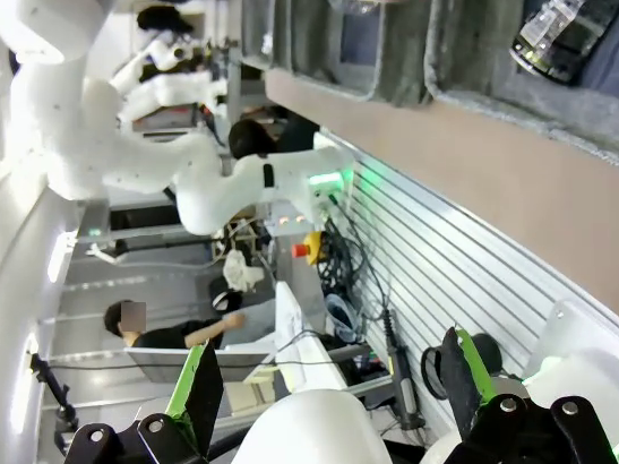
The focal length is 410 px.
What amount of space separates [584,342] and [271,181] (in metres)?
0.729

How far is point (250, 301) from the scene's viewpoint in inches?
155.30

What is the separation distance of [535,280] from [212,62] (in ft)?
8.084

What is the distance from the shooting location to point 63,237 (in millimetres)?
4341

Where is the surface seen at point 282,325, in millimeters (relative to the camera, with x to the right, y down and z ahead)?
(-84, 288, 1260)

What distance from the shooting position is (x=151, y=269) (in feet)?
14.662

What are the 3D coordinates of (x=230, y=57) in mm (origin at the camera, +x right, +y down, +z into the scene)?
(-440, -969, 2140)

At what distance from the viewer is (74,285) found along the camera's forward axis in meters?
3.966

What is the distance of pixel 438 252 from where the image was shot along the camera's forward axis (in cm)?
68.8

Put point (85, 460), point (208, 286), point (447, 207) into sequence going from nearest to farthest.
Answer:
1. point (85, 460)
2. point (447, 207)
3. point (208, 286)

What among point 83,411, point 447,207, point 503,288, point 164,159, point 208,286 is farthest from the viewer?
point 208,286

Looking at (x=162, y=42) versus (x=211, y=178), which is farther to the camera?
(x=162, y=42)

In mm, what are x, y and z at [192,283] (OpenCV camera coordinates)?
(-1299, 571, 4490)

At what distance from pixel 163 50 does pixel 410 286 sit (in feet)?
6.088

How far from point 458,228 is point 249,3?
0.703 meters

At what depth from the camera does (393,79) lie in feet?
1.345

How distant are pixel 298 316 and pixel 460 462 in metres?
1.072

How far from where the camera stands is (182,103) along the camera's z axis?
2.154 meters

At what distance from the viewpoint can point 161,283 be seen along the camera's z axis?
14.344 feet

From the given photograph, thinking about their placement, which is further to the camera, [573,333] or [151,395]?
[151,395]

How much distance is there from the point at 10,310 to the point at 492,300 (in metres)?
3.394

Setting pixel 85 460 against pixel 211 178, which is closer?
pixel 85 460

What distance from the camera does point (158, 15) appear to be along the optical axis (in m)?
4.519
